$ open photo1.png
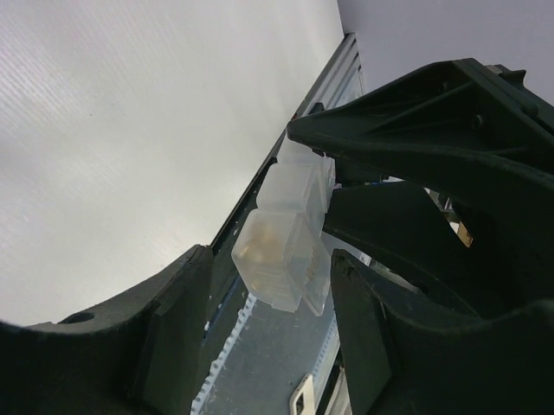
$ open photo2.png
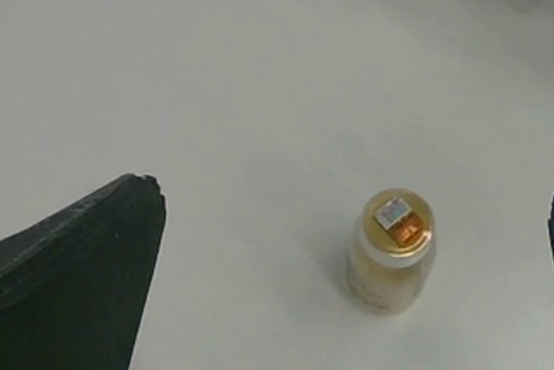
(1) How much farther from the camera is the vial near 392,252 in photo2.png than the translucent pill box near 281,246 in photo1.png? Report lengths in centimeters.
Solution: 21.6
